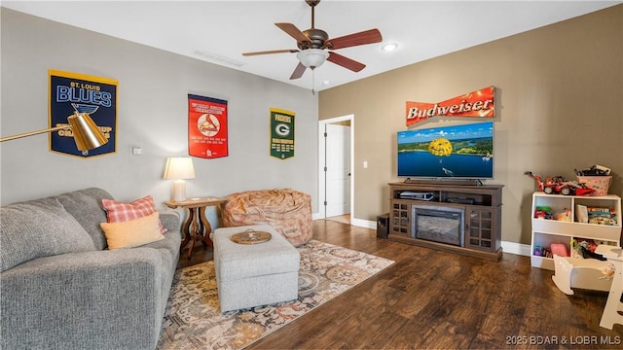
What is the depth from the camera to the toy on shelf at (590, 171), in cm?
262.7
